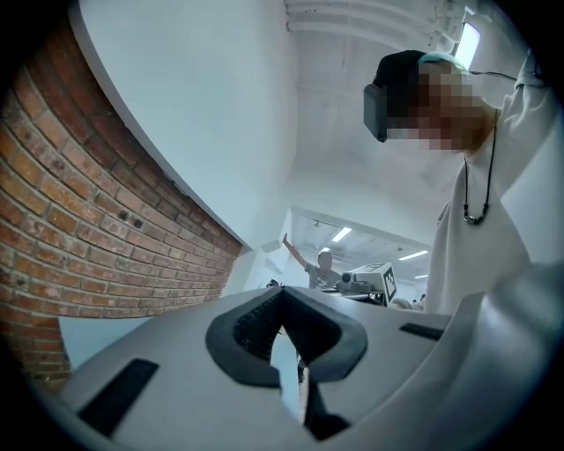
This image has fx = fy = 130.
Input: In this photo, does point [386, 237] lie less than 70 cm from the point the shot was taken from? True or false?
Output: false
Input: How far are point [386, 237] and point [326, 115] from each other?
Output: about 189 cm
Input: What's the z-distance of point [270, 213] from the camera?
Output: about 158 cm
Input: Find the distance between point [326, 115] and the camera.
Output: about 142 cm
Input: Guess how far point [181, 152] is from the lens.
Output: about 37 cm
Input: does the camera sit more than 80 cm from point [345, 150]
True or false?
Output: true
